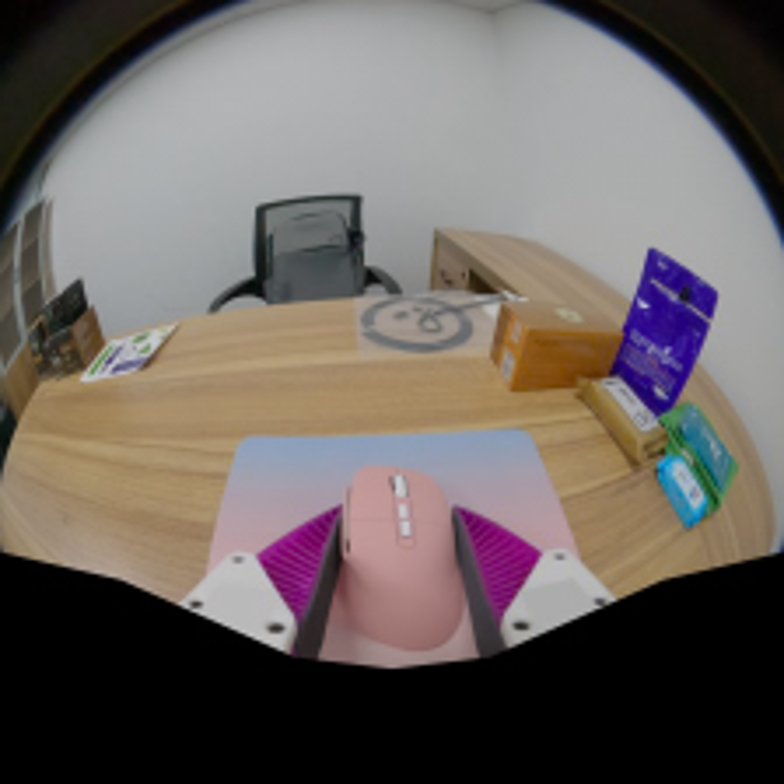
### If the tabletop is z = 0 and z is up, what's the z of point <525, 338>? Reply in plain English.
Point <525, 338> is 6.4 cm above the tabletop.

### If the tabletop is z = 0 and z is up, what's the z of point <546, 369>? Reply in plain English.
Point <546, 369> is 2.8 cm above the tabletop.

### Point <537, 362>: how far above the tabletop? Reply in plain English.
Measured up from the tabletop, point <537, 362> is at 3.7 cm.

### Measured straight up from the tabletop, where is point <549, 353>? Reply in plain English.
Point <549, 353> is 4.7 cm above the tabletop.

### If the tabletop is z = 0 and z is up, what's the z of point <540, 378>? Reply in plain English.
Measured up from the tabletop, point <540, 378> is at 1.7 cm.

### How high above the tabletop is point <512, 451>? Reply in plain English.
Measured up from the tabletop, point <512, 451> is at 0.0 cm.

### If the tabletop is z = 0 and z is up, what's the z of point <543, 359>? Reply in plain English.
Point <543, 359> is 4.0 cm above the tabletop.

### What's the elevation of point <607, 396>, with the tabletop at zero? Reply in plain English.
Measured up from the tabletop, point <607, 396> is at 2.8 cm.

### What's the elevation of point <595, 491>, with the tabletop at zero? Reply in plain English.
Measured up from the tabletop, point <595, 491> is at 0.0 cm.

